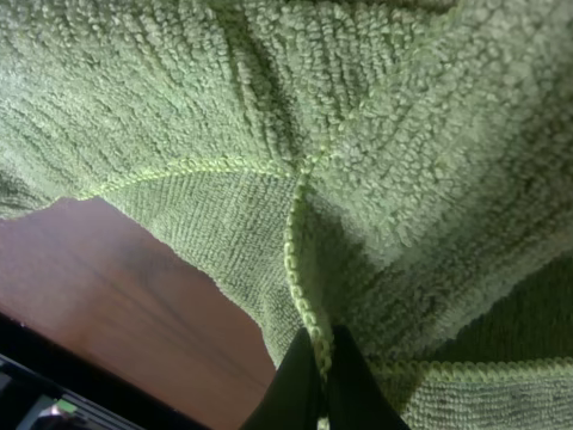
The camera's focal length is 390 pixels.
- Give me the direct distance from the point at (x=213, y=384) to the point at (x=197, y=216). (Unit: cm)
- 16.7cm
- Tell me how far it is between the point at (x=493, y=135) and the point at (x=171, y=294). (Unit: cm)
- 16.4cm
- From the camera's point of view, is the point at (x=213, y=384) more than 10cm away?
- yes
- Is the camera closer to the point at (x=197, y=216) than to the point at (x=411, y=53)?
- no
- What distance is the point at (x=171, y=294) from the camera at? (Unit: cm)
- 19.5cm
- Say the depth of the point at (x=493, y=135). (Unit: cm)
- 7.8cm
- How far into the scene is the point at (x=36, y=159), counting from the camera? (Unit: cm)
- 13.6cm
